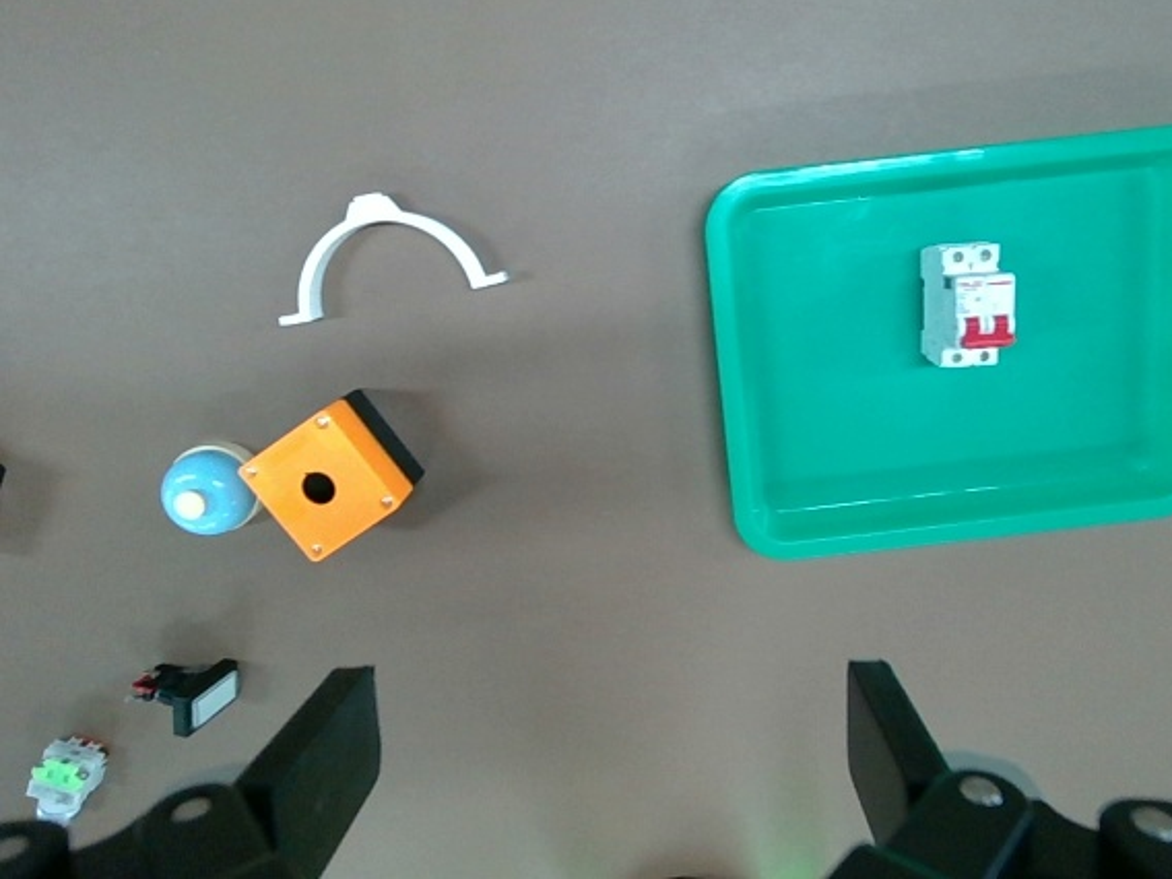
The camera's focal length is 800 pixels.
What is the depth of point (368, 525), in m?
0.50
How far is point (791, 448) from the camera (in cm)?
56.3
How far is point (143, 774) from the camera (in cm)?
61.6
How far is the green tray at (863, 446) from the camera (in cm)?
54.1
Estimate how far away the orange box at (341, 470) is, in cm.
49.3
